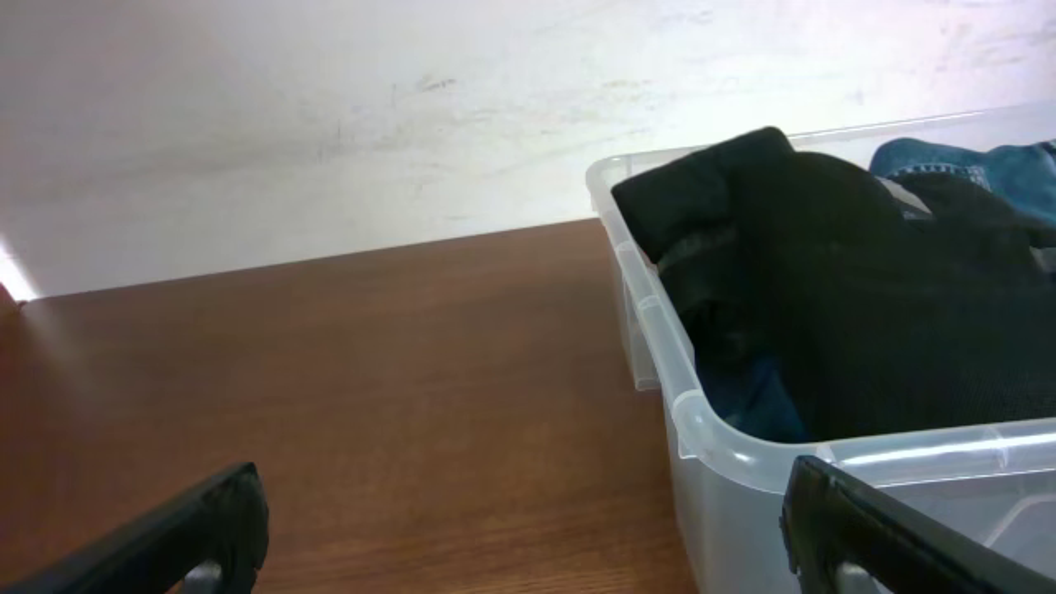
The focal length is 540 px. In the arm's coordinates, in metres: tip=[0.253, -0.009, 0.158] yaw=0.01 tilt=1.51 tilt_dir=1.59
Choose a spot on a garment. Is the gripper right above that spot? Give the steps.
Garment: at (1013, 170)
Where the gripper would land: below the picture
Gap right in the picture ~ 0.298 m
Gap up in the picture ~ 0.260 m
Picture right, in the arm's axes = (cos(yaw), sin(yaw)) = (cos(0.01), sin(0.01)) = (1.000, 0.010)
Picture up, in the arm's axes = (-sin(yaw), cos(yaw)) = (-0.010, 1.000)
Move = gap right * picture right + gap up * picture up = 0.298 * (1.000, 0.010) + 0.260 * (-0.010, 1.000) = (0.295, 0.263) m
Target = tip + move = (0.253, -0.009) + (0.295, 0.263) = (0.548, 0.254) m
Distance to move = sqrt(0.295**2 + 0.263**2) = 0.395 m
Lined up (within 0.02 m)? 0.395 >= 0.02, so no
